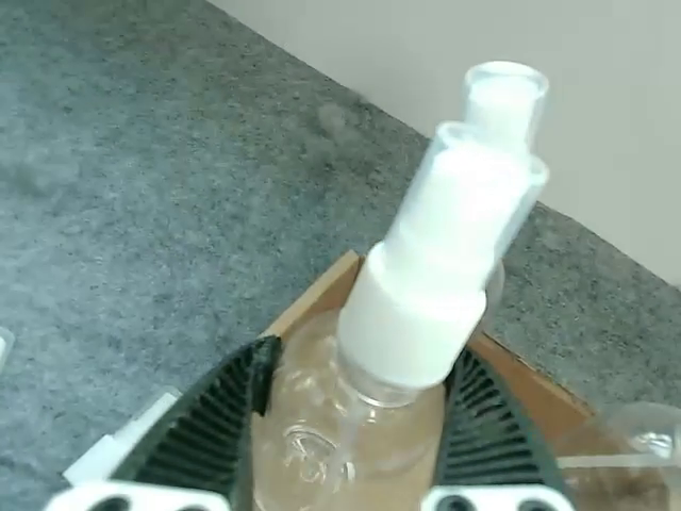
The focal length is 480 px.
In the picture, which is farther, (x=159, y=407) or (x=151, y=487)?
(x=159, y=407)

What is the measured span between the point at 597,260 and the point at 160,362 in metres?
0.246

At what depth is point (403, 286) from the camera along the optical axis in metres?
0.096

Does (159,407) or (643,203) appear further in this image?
(643,203)

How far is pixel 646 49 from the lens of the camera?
23.5cm

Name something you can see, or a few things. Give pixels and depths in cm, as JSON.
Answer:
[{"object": "bottle", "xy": [410, 319], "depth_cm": 9.7}, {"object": "box", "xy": [320, 290], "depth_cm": 18.4}]

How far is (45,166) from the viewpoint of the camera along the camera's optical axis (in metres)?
0.238

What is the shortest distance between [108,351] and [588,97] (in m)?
0.266

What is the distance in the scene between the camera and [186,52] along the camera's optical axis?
0.318 m

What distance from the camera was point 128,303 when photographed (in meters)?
0.206

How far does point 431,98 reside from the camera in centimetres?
30.9

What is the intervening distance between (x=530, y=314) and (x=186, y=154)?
8.05 inches

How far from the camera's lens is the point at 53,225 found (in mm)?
219

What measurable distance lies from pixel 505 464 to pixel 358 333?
0.038 meters

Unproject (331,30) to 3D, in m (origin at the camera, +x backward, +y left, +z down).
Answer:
(-0.320, 0.014, -0.150)

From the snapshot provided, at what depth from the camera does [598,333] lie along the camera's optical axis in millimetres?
256

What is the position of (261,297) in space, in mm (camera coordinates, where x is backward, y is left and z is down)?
(-222, 42, 19)

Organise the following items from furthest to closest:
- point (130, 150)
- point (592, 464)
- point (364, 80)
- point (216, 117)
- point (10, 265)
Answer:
point (364, 80)
point (216, 117)
point (130, 150)
point (10, 265)
point (592, 464)
